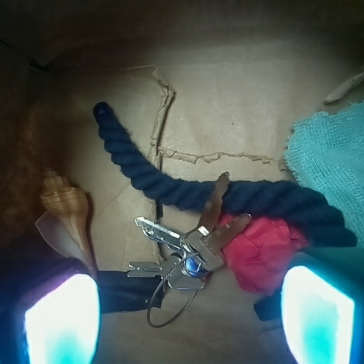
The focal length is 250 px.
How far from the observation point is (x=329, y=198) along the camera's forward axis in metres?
0.137

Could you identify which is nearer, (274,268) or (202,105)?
(274,268)

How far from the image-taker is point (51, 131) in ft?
0.590

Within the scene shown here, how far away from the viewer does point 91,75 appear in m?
0.176

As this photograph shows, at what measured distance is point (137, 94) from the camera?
171 mm

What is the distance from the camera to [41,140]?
0.588 feet

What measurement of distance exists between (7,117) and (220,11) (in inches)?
5.84

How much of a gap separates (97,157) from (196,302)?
118 mm

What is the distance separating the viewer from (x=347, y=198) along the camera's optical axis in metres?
0.133

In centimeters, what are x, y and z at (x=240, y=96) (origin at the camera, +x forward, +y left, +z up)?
(16.1, -3.8, 5.5)

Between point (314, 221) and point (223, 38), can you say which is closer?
point (314, 221)

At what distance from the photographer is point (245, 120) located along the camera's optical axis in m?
0.161

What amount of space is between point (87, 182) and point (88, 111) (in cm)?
5.0

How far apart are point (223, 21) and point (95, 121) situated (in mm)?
106

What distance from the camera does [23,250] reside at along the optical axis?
17.3 centimetres

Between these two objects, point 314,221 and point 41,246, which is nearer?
point 314,221

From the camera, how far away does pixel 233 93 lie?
162 mm

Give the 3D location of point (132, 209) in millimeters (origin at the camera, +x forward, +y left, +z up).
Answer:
(169, 34, -19)

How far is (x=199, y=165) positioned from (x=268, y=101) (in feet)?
0.194

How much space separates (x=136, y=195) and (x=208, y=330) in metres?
0.100

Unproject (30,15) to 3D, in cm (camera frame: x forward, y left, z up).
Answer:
(12.3, 8.0, 8.8)
